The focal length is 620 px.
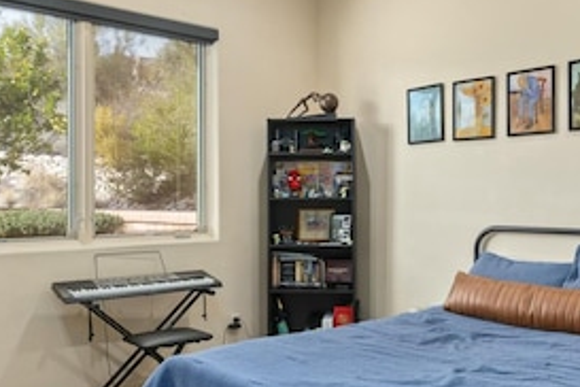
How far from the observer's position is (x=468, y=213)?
387 cm

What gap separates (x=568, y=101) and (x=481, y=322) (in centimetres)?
134

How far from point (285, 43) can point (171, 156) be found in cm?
128

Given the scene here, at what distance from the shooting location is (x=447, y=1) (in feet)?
13.1

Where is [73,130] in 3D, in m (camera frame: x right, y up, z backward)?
(-1.32, 0.39, -3.98)

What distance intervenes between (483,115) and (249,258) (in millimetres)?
1964

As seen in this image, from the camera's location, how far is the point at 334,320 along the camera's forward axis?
4344 millimetres

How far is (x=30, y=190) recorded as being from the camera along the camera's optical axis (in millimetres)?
3846

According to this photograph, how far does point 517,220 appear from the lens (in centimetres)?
358

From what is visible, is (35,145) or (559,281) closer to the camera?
(559,281)

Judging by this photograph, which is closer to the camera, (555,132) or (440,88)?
(555,132)

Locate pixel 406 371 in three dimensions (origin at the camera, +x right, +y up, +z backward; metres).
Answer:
(0.42, -0.63, -2.19)

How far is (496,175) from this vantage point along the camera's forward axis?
3712mm

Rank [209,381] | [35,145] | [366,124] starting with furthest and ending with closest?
[366,124], [35,145], [209,381]

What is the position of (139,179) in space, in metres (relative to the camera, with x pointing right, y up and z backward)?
(-0.99, 0.09, -4.26)

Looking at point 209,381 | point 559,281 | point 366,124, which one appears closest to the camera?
point 209,381

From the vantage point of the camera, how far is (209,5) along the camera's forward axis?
4.42 metres

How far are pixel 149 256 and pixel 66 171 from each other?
74cm

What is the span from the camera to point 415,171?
13.8 ft

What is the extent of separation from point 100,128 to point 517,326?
9.11ft

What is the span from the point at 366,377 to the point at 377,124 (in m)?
2.68

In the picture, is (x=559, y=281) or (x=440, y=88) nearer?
(x=559, y=281)

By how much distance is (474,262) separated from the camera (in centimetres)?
371
